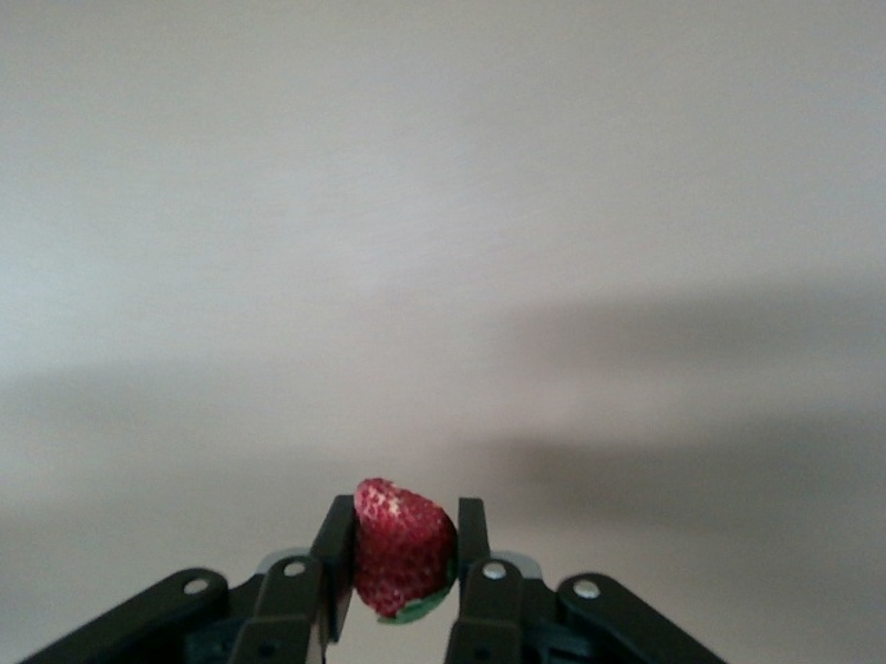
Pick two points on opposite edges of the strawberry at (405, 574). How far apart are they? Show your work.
True size ~ 3.3 cm
Endpoints: (405, 490), (405, 621)
Apparent size = 621 - 490 = 131 px
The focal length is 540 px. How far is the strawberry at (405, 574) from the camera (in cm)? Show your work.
Distance from the camera = focal length * true size / apparent size = 540 * 3.3 / 131 = 13.6 cm
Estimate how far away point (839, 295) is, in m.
0.204
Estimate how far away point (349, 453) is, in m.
0.254
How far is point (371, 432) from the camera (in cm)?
25.1
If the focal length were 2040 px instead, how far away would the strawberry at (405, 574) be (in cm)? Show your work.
Distance from the camera = focal length * true size / apparent size = 2040 * 3.3 / 131 = 51.4 cm
